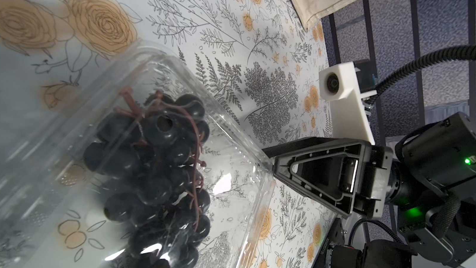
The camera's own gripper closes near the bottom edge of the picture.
Q: How much lateral travel brings the tool tip in line with the container near (63, 224)? Round it. Reply in plain English.
A: It comes to 12 cm to the left.
Q: Camera distance of the container near (63, 224)? Round it. Reply in plain English.
A: Close to 12 cm.
